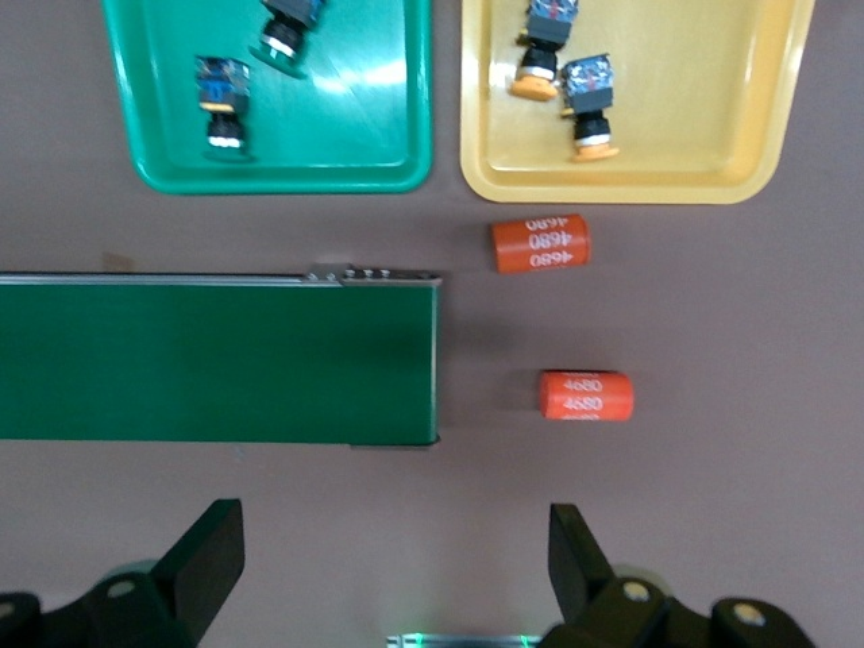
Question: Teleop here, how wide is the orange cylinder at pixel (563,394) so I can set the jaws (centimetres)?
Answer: I'd estimate 4.5 centimeters.

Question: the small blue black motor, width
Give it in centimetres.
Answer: Around 3.9 centimeters across.

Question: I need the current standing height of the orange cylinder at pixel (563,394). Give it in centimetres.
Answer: I'd say 4.3 centimeters.

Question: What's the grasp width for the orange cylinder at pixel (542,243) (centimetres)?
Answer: About 4.6 centimeters, judging by the image.

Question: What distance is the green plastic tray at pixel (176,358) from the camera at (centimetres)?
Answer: Maybe 44.8 centimeters.

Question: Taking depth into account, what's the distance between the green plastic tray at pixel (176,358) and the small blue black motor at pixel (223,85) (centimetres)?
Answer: That's roughly 22.8 centimeters.

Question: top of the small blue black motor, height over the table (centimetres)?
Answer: It reaches 3.6 centimeters.

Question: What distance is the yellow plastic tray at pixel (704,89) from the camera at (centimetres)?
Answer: Looks like 43.9 centimeters.

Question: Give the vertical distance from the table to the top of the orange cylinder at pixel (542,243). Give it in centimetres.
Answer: It reaches 3.7 centimeters.

